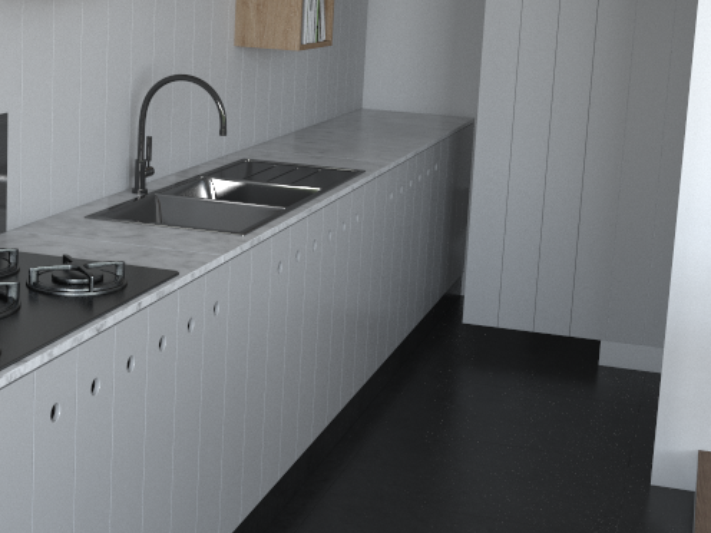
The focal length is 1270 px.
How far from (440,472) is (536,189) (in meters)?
1.54

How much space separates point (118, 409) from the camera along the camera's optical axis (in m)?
2.59

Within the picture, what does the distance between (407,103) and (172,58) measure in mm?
2335

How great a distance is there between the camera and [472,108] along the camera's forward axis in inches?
240

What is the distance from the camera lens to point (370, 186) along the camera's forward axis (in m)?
4.33

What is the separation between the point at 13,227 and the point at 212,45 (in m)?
1.33

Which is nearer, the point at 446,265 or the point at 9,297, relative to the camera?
the point at 9,297

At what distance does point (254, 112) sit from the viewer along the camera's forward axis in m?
4.78

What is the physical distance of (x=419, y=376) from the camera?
16.6 ft

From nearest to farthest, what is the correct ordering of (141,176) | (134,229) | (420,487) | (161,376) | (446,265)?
(161,376) → (134,229) → (141,176) → (420,487) → (446,265)

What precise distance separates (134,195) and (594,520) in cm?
167

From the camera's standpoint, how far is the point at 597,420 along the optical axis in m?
4.66

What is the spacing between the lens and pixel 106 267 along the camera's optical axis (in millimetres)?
2863

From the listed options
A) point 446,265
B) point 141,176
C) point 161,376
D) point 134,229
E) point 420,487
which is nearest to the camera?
point 161,376

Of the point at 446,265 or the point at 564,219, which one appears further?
the point at 446,265

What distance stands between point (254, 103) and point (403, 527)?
5.92 ft

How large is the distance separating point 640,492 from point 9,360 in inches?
95.8

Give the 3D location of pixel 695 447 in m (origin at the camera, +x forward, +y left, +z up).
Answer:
(4.04, -1.08, -0.57)

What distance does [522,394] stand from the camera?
193 inches

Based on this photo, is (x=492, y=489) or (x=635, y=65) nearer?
(x=492, y=489)

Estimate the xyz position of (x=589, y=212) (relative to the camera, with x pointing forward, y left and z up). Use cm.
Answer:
(518, -97, 22)

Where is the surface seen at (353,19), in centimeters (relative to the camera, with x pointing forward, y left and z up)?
(591, 1, 117)

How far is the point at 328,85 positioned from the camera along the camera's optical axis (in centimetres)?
567
